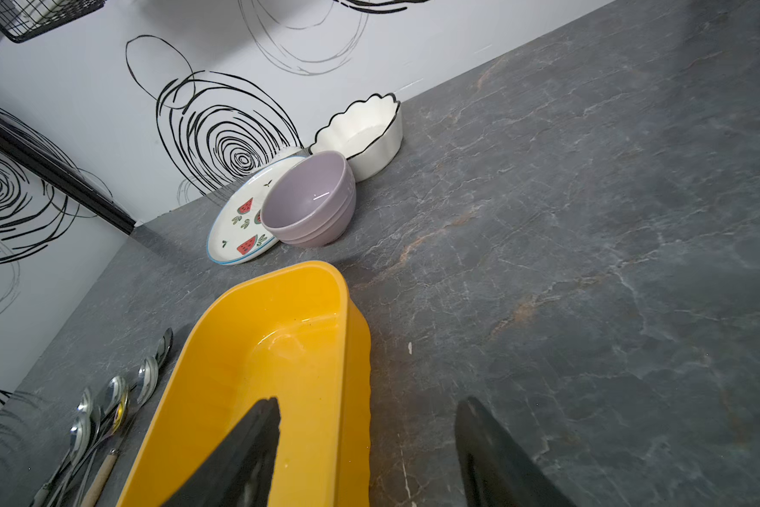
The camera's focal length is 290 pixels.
(1) How far does the watermelon-patterned plate at 241,239 sit to either side of the jaws? Reply in plain English.
Solution: Seen from the wrist camera, the watermelon-patterned plate at 241,239 is offset from the fingertips by 7.6 in to the left.
(2) How far ahead of your fingertips is the watermelon-patterned plate at 241,239, counting only the way the gripper faces? Reply in plain English.
Solution: Looking down the gripper's axis, the fingertips are behind the watermelon-patterned plate at 241,239 by 13.2 in.
